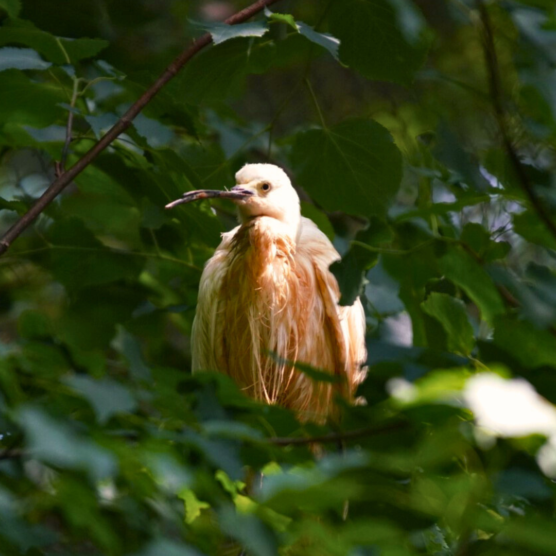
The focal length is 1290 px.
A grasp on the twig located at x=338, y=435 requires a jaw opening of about 0.6 centimeters.
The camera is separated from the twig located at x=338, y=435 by 101.8 centimeters.
